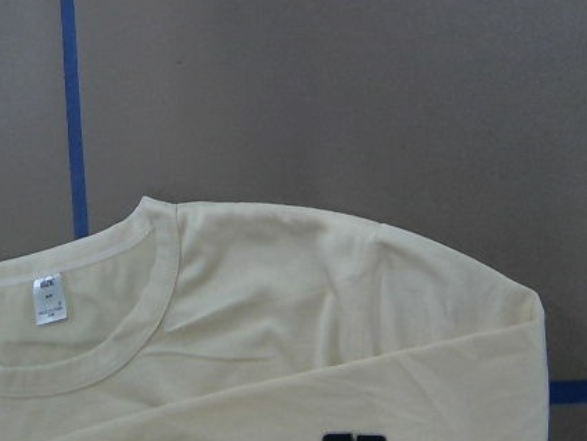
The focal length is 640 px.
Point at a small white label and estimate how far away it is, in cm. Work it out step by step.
Position in the image: (50, 301)
Edges: (46, 276), (52, 321)
Size in pixels = sqrt((52 - 46)^2 + (321 - 276)^2) = 45 px
Physical size ≈ 2.6 cm
Distance = focal length * physical size / size in pixels = 640 * 2.6 / 45 = 37.0 cm
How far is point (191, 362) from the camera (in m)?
0.337
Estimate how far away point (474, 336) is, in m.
0.288
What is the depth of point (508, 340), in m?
0.284
